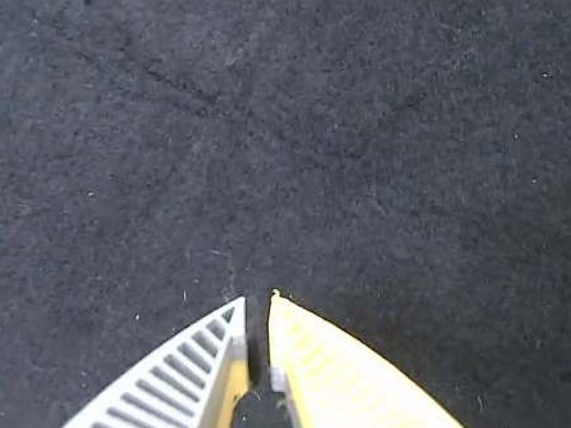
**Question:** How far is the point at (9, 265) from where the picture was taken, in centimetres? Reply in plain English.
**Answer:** I'd say 16.9 cm.

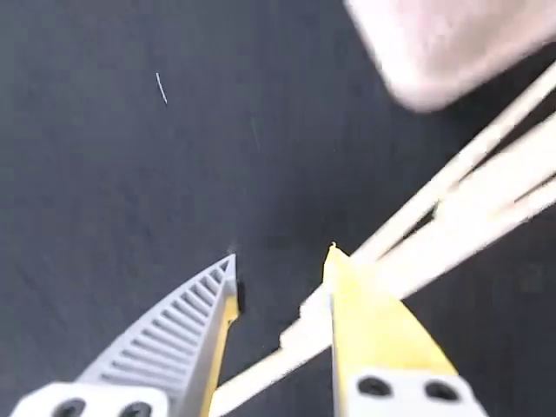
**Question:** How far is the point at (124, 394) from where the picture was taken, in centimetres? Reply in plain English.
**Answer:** I'd say 7.1 cm.

